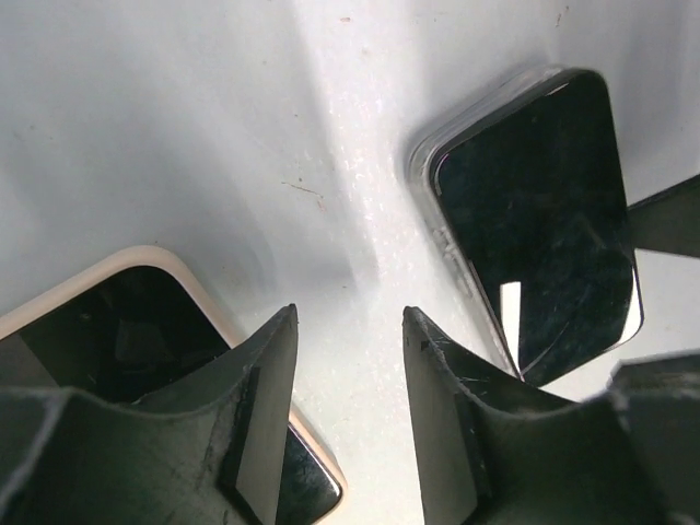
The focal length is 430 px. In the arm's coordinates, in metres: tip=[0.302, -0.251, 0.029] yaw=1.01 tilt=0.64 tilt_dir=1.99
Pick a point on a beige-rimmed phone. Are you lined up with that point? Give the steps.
Beige-rimmed phone: pixel (139, 256)
Going straight down, the gripper lands at: (330, 295)
Gap right in the image ≈ -0.062 m
Gap up in the image ≈ 0.028 m
Image right, in the arm's axes = (cos(yaw), sin(yaw)) = (cos(1.01), sin(1.01)) = (0.532, 0.847)
Image up, in the arm's axes = (-sin(yaw), cos(yaw)) = (-0.847, 0.532)
Move = gap right × image right + gap up × image up = -0.062 × (0.532, 0.847) + 0.028 × (-0.847, 0.532) = (-0.057, -0.038) m
New position = tip + move = (0.302, -0.251) + (-0.057, -0.038) = (0.245, -0.289) m
Length of the move = √((-0.057)² + (-0.038)²) = 0.069 m
Lined up (within 0.02 m)? 0.069 ≥ 0.02, so no
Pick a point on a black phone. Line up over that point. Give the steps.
Black phone: pixel (528, 188)
Going straight down, the gripper lands at: (330, 295)
Gap right in the image ≈ 0.075 m
Gap up in the image ≈ 0.039 m
Image right, in the arm's axes = (cos(yaw), sin(yaw)) = (cos(1.01), sin(1.01)) = (0.532, 0.847)
Image up, in the arm's axes = (-sin(yaw), cos(yaw)) = (-0.847, 0.532)
Move = gap right × image right + gap up × image up = 0.075 × (0.532, 0.847) + 0.039 × (-0.847, 0.532) = (0.007, 0.084) m
New position = tip + move = (0.302, -0.251) + (0.007, 0.084) = (0.309, -0.167) m
Length of the move = √(0.007² + 0.084²) = 0.084 m
Lined up to begin with (within 0.02 m)? 0.084 ≥ 0.02, so no
